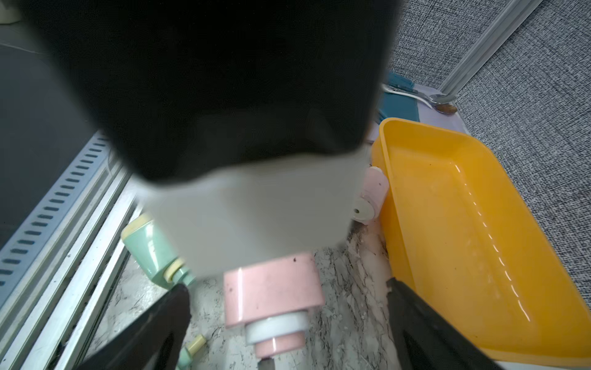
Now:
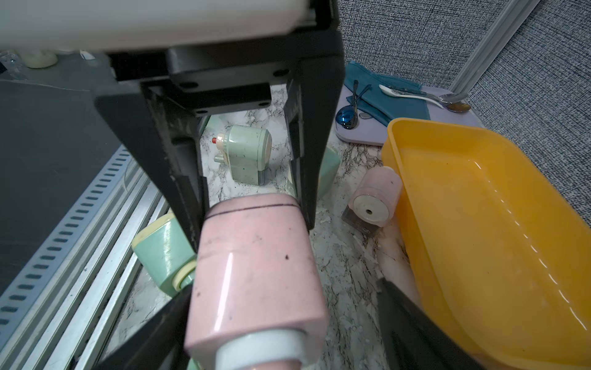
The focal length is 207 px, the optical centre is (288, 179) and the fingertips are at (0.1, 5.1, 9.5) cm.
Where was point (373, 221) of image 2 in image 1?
[360, 219]
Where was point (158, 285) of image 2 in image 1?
[149, 276]
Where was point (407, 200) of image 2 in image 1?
[391, 200]
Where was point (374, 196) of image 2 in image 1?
[362, 197]
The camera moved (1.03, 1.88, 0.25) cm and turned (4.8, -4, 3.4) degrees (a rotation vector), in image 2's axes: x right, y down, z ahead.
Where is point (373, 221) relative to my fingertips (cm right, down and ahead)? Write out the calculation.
Match in image 1: (360, 219)
Lens distortion: small
Without the rotation = (360, 219) rotated by (-4.8, 4, -3.4) degrees = (381, 234)
Disparity in y = 234 - 221 = 13 px
Pixels from centre = 234 - 179 = 55 px
Depth = (focal length × move down - pixels from centre × move ahead) / disparity = (207 × 1.88 - 55 × 0.25) / 13 = (389.16 - 13.75) / 13 = 375.41 / 13 = 28.9 cm
Right of the camera ≈ 12.0 cm
Down from the camera ≈ 5.4 cm
Offset = (right, down, depth) - fingertips = (12.0, 5.4, 28.9) - (0.1, 5.1, 9.5) = (11.9, 0.3, 19.4) cm
Between the fingers? no
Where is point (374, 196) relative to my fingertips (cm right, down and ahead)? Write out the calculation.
Match in image 1: (362, 197)
Lens distortion: small
Without the rotation = (362, 197) rotated by (-4.8, 4, -3.4) degrees = (381, 210)
Disparity in y = 210 - 196 = 14 px
Pixels from centre = 210 - 179 = 31 px
Depth = (focal length × move down - pixels from centre × move ahead) / disparity = (207 × 1.88 - 31 × 0.25) / 14 = (389.16 - 7.75) / 14 = 381.41 / 14 = 27.2 cm
Right of the camera ≈ 11.4 cm
Down from the camera ≈ 2.1 cm
Offset = (right, down, depth) - fingertips = (11.4, 2.1, 27.2) - (0.1, 5.1, 9.5) = (11.3, -3.0, 17.7) cm
Between the fingers? no
